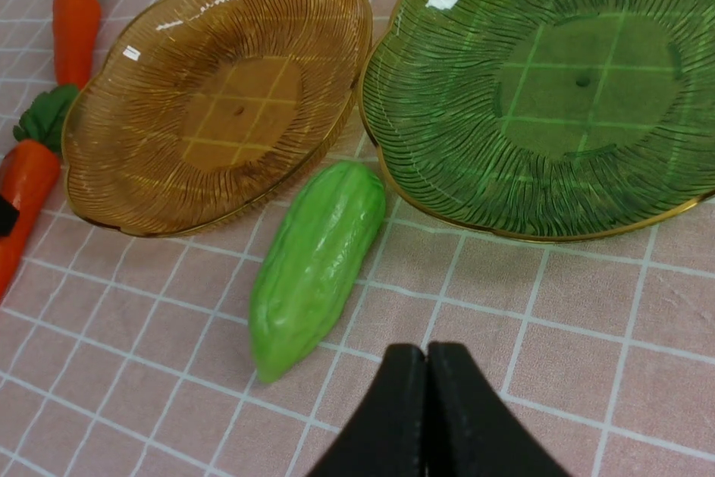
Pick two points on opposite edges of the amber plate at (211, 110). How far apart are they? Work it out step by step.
Physical size ≈ 24.9 cm
Edges: (66, 194), (367, 2)
Size in pixels = √((367 − 66)² + (194 − 2)²) = 357 px
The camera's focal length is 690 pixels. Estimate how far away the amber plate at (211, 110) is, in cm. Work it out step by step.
Depth = focal length × physical size / size in pixels = 690 × 24.9 / 357 = 48.1 cm
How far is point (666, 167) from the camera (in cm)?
35.3
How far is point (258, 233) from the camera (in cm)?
44.5
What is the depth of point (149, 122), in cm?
54.3
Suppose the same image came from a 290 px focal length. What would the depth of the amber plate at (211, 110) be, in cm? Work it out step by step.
Depth = focal length × physical size / size in pixels = 290 × 24.9 / 357 = 20.2 cm
